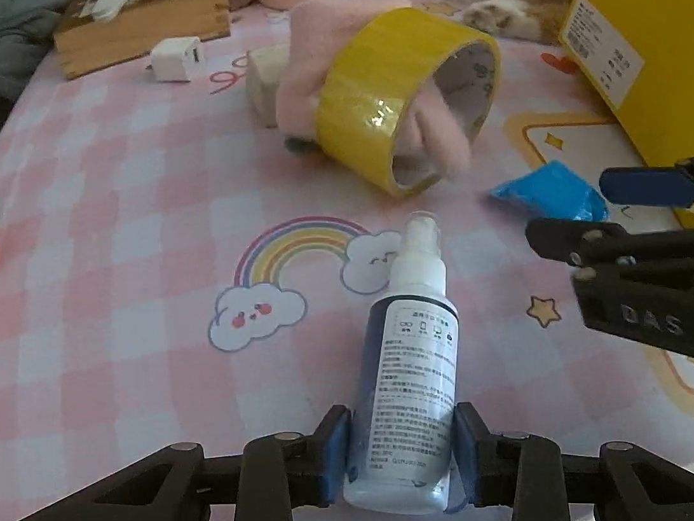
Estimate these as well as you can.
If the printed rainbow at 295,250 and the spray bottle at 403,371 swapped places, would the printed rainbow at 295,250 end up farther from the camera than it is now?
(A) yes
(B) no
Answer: B
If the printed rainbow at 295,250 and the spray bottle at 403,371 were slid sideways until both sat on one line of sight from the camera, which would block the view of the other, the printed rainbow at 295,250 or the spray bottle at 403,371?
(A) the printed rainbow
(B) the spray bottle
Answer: B
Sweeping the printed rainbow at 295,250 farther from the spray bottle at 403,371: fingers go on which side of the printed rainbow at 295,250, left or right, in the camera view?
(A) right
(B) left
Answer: A
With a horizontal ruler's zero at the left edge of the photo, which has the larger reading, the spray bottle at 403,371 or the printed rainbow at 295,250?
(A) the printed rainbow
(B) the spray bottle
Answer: B
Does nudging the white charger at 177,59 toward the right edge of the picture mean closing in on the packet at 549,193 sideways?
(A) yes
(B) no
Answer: A
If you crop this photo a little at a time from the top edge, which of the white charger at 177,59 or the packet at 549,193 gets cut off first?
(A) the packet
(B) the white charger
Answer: B
